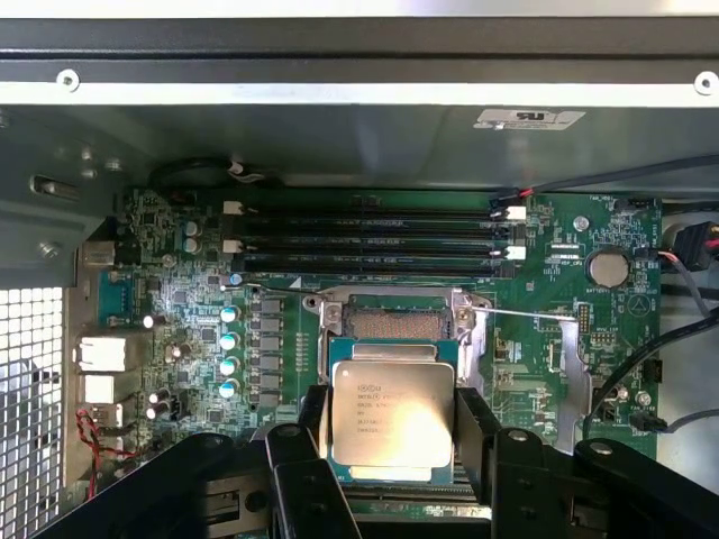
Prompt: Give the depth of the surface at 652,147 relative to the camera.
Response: 0.164 m.

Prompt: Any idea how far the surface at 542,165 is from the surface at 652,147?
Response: 0.042 m.

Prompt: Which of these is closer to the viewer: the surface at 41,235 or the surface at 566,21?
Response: The surface at 566,21.

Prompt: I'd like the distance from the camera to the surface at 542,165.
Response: 0.195 m.

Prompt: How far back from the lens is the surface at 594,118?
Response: 0.135 m.

